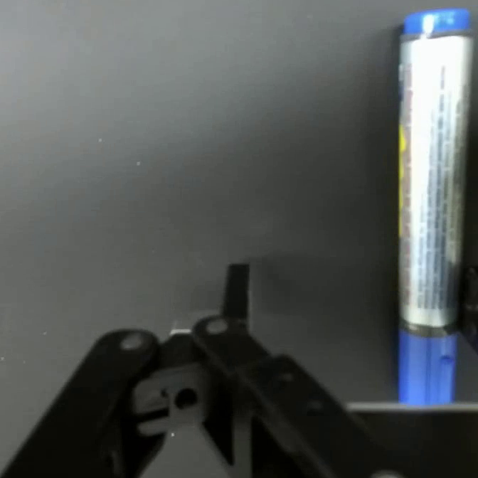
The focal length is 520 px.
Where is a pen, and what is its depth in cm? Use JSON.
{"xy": [434, 178], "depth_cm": 14.5}
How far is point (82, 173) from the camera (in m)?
0.172
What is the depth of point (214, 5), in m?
0.154
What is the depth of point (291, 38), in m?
0.155
